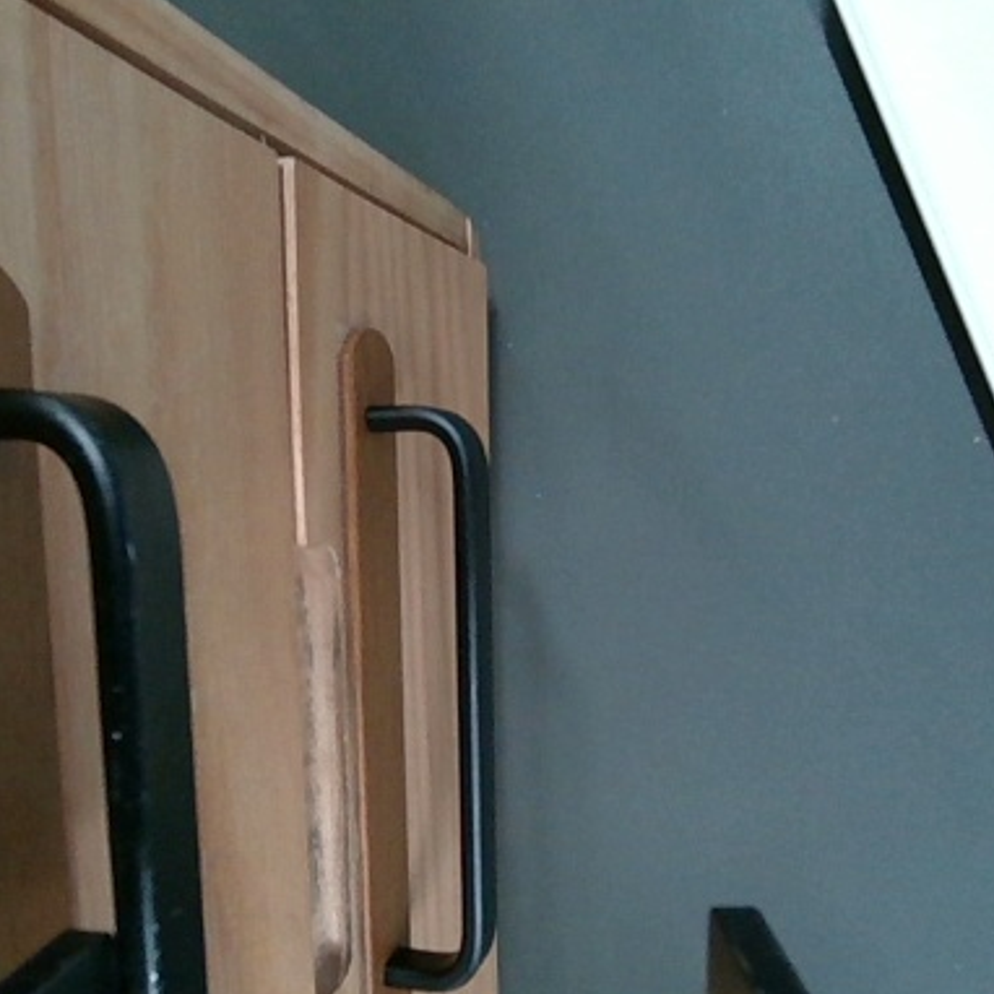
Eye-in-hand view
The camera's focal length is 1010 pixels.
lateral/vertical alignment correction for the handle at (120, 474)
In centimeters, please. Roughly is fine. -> 4 cm to the left / 7 cm up
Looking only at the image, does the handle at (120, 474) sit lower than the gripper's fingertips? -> no
